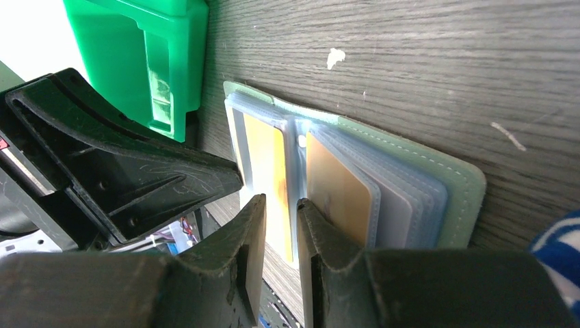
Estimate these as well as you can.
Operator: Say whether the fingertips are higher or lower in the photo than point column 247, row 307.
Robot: higher
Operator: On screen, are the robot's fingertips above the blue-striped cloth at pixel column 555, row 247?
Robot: yes
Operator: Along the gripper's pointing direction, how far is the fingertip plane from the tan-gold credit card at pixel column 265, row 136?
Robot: approximately 0.025 m
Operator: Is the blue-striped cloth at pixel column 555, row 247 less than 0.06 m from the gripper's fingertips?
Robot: no
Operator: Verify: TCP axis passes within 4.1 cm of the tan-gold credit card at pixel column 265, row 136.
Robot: yes
